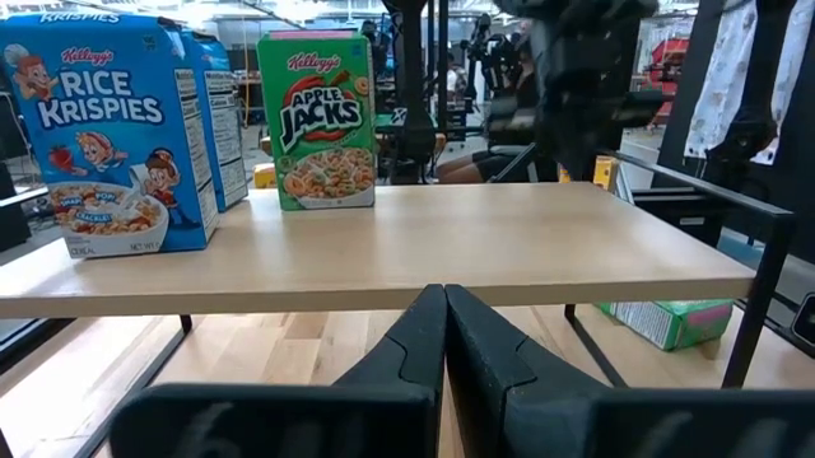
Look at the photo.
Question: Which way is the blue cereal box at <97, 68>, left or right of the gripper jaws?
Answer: left

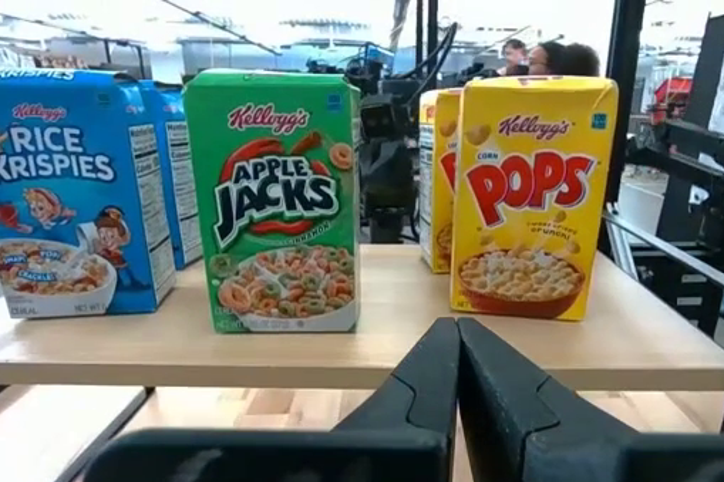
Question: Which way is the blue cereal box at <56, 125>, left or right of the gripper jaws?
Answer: left

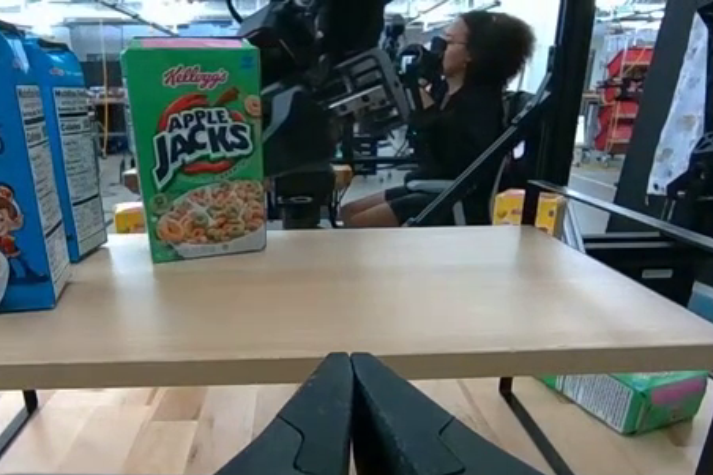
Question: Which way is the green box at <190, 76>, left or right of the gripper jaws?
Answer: left

